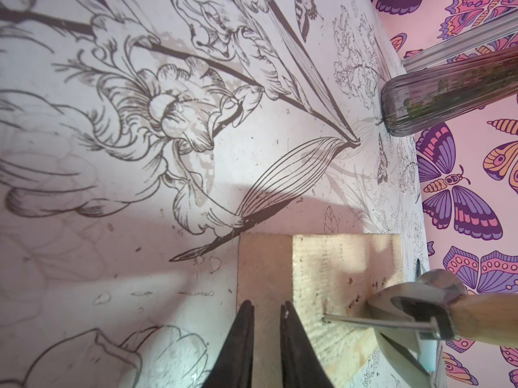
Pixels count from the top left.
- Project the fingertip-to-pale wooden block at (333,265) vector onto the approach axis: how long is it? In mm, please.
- About 34 mm along the axis.
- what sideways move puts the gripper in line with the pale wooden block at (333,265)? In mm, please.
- 37 mm to the right, roughly.
